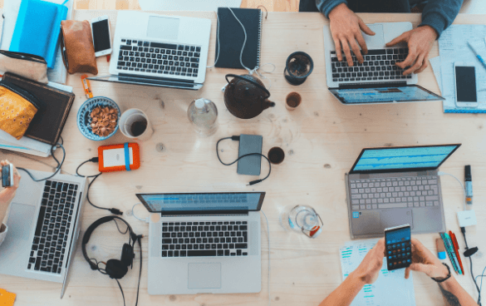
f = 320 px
Looking at the picture, what's the actual width of the white laptop @ [204, 242]?
1: 580 mm 2: 200 mm 3: 118 mm 4: 341 mm

4

Confirm or deny: the black notebook cover @ [51, 111] is wider than 90 mm.
1: No 2: Yes

2

What is the true length of the laptop keyboard @ [53, 227], not its size in pixels?
1: 446 mm 2: 274 mm 3: 724 mm

2

Estimate the true distance between the black notebook cover @ [51, 111] and the black cable @ [242, 156].
1: 1059 mm 2: 642 mm

2

The spiral notebook @ [238, 37] — how wide is it in reality?
1: 153 mm 2: 388 mm 3: 244 mm 4: 617 mm

1

What's the length of the vector from the laptop keyboard @ [53, 227] to the white laptop @ [204, 242]?
1: 462 mm 2: 321 mm 3: 223 mm

1

